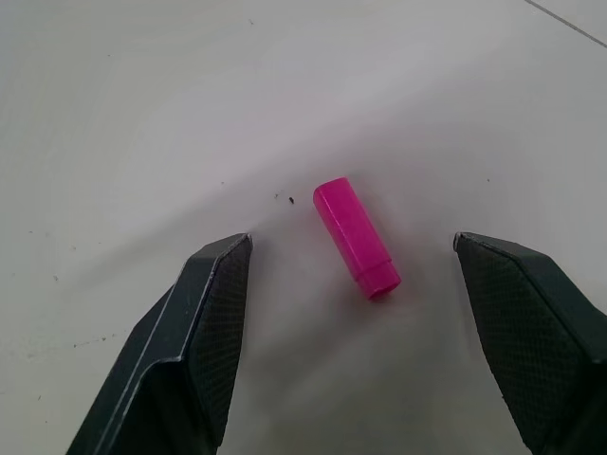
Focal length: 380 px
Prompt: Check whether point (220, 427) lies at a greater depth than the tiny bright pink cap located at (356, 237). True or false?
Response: False.

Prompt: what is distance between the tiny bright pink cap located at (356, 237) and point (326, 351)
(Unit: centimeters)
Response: Somewhere around 3.0 centimeters.

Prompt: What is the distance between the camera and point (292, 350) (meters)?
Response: Approximately 0.094 meters.

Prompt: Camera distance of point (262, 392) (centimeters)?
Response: About 8.9 centimeters.

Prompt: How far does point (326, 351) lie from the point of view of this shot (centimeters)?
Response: Estimated at 9.5 centimeters.

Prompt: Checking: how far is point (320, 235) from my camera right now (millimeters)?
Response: About 110 millimeters.

